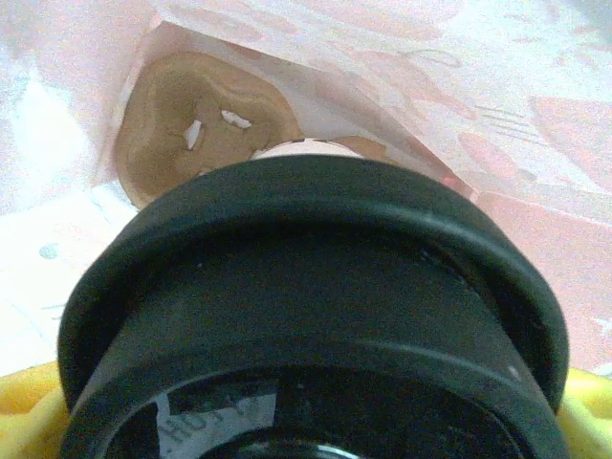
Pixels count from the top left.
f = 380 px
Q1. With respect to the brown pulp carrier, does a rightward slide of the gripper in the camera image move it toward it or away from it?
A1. Away from it

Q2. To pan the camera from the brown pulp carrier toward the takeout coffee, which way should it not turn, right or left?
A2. Left

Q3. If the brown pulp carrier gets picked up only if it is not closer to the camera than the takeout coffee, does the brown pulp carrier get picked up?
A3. Yes

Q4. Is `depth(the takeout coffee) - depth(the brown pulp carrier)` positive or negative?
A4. Negative

